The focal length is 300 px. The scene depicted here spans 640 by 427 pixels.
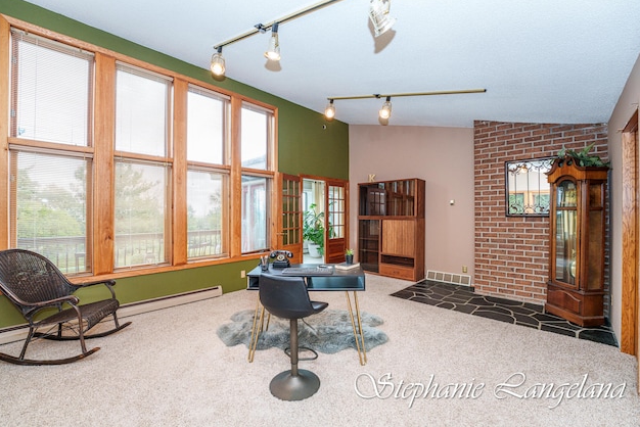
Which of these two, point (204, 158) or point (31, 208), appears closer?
point (31, 208)

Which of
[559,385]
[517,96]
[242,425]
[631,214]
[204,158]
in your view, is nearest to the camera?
[242,425]

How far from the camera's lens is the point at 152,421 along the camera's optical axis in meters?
1.84

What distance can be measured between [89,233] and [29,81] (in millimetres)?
1642

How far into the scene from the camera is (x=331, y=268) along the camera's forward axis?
110 inches

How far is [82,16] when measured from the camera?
3.20 metres

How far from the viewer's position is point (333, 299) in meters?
4.36

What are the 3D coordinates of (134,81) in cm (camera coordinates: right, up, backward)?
(-230, 164, -375)

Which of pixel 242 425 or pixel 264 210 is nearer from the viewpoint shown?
pixel 242 425

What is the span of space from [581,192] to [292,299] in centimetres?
347

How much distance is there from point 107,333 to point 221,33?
332 centimetres

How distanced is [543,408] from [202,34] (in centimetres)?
446

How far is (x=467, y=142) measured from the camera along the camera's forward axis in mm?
5278

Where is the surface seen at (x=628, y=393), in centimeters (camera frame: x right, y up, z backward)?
(217, -127, -212)

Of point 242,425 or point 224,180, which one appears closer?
point 242,425

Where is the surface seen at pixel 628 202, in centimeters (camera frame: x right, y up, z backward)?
(275, 10, -269)

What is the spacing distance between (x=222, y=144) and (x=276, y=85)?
1235 mm

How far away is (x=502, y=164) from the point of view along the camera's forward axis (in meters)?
4.52

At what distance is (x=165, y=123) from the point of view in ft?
13.2

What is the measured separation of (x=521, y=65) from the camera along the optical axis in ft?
8.89

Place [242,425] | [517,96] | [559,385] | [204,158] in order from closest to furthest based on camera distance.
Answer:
[242,425], [559,385], [517,96], [204,158]

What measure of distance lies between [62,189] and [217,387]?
275cm

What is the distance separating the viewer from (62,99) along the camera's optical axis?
3.24 m
